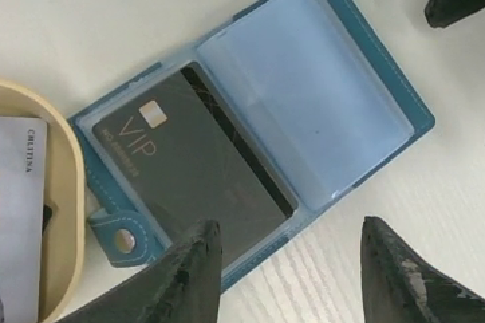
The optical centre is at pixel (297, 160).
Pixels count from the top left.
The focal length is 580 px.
Q: Express the location of the black VIP credit card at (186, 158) relative to the camera as a 3D vector in centimeters, with the axes being x right, y down, z forward.
A: (-5.0, -0.1, 26.2)
